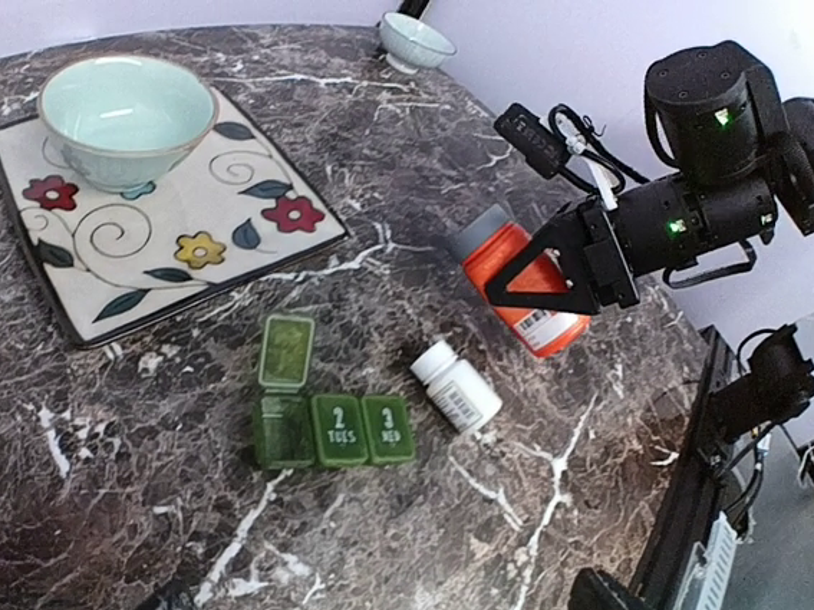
### Next: overall length of the white bottle at <458, 391>.
Roughly 5.9 cm.

### 1.5 cm: is the white bottle at <458, 391> wider than that?
Yes.

### Need depth of the white bottle at <458, 391> from the camera.
Roughly 30.3 cm.

### The floral tray and the orange bottle at <491, 240>: which of them is farther from the lens?
The orange bottle.

